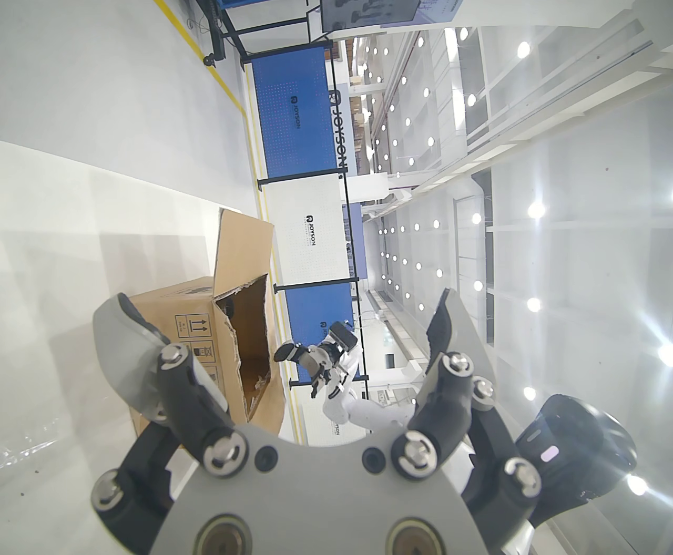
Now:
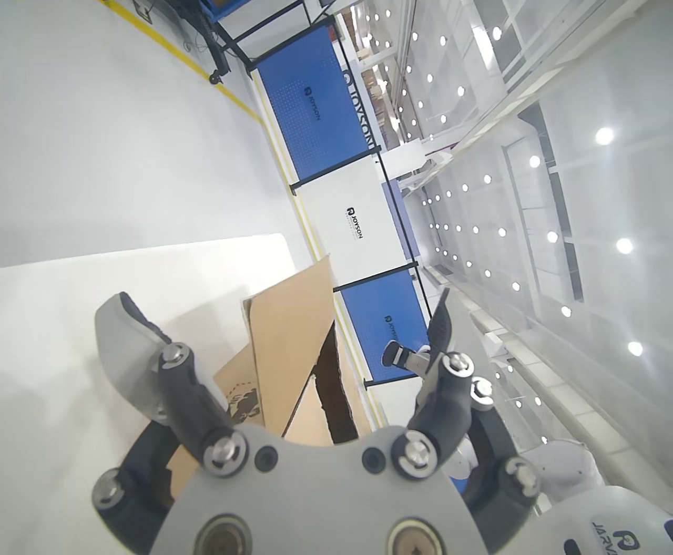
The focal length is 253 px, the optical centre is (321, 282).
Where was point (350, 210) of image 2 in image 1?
[309, 217]
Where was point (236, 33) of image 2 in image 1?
[240, 26]
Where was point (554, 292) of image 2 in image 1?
hidden
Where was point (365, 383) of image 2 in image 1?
[290, 383]
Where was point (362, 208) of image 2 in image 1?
[320, 218]
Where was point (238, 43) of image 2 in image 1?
[240, 35]
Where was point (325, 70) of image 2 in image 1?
[314, 85]
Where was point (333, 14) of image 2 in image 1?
[332, 40]
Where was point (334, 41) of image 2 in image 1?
[328, 61]
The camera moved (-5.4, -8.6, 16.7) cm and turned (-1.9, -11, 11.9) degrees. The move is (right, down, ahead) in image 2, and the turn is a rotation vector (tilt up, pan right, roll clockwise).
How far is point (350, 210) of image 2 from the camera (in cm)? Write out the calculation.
Match in image 1: (309, 217)
Lens distortion: small
Corrected for the turn = (309, 217) rotated by (1.9, 11, -11.9) degrees = (343, 207)
Disparity in x = 343 - 350 = -7 px, too small to triangulate
Depth ~ 298.6 cm
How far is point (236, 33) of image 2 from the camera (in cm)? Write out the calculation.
Match in image 1: (240, 26)
Lens distortion: too large to triangulate
Depth ~ 227.7 cm
